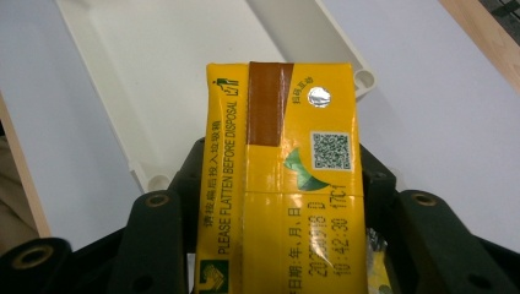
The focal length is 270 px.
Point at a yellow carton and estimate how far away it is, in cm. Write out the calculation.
Location: (290, 223)
Opposite edges: (202, 178), (361, 178)
Span in pixels = 361 - 202 = 159 px
Actual span ~ 4.4 cm
Depth = focal length * actual span / span in pixels = 270 * 4.4 / 159 = 7.5 cm
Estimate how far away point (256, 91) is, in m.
0.08
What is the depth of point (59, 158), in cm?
26.1
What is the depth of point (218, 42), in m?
0.30
